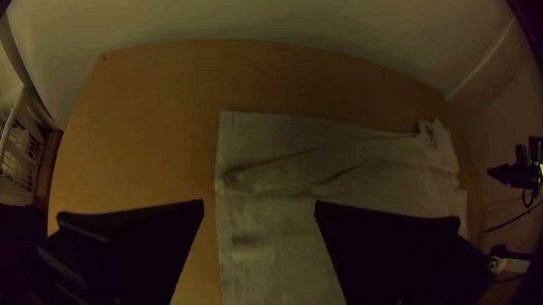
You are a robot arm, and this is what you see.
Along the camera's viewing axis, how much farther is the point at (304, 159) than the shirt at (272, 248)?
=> Approximately 2.3 inches.
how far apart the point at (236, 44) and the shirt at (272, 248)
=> Approximately 15.5 inches.
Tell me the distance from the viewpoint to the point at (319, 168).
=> Approximately 10.5 inches.
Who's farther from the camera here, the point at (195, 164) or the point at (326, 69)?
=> The point at (326, 69).
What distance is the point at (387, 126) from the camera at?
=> Approximately 13.9 inches.
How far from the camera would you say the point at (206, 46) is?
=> Approximately 14.2 inches.
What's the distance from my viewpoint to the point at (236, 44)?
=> Approximately 14.9 inches.
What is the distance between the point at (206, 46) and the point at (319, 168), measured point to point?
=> Approximately 13.2 inches.
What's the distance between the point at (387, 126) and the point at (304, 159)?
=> Approximately 9.3 inches.
